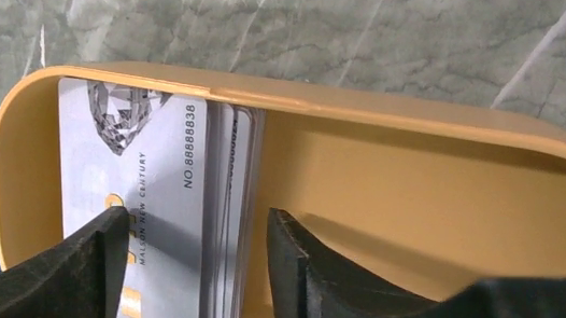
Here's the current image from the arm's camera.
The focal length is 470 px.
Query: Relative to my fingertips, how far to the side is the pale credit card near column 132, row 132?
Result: left by 0.019 metres
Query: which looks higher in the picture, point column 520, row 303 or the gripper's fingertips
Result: the gripper's fingertips
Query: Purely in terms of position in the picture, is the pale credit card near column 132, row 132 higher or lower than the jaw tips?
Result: higher
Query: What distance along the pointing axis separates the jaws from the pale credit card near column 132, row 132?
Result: 0.016 metres
